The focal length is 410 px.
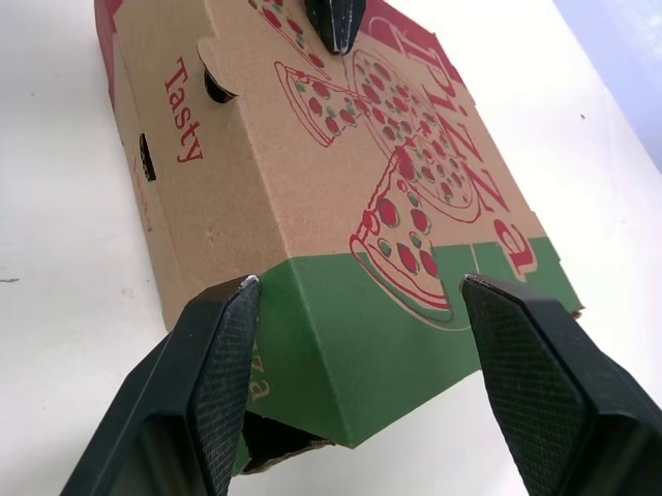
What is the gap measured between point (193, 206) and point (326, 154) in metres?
0.04

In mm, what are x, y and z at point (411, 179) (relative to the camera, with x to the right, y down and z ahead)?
(32, -29, 166)

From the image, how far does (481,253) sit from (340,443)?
117 millimetres

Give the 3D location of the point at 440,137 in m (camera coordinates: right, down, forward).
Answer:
(0.055, -0.058, 0.209)

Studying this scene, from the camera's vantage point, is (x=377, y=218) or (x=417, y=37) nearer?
(x=377, y=218)

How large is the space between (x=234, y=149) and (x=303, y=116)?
3.1 centimetres

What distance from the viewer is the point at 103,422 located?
61 mm

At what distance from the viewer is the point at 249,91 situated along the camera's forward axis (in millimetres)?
117

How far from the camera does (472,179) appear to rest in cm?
21.2

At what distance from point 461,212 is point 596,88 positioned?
0.47 m

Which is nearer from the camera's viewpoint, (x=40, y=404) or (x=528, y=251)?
(x=40, y=404)

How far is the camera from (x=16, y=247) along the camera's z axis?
15.1cm

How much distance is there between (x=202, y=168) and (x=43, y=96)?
4.38 inches

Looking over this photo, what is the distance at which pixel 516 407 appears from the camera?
0.08m

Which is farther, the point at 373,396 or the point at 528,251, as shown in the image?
the point at 528,251

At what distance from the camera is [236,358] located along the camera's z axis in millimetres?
88

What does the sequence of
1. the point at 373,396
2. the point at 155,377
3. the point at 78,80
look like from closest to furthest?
the point at 155,377
the point at 373,396
the point at 78,80

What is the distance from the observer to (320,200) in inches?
4.62

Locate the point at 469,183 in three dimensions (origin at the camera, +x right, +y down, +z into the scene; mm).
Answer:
(70, -34, 207)

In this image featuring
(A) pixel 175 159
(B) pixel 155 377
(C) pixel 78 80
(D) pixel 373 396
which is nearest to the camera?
(B) pixel 155 377

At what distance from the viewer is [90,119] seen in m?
0.18

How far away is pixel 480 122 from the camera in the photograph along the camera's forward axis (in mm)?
270

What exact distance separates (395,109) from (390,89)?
0.044ft
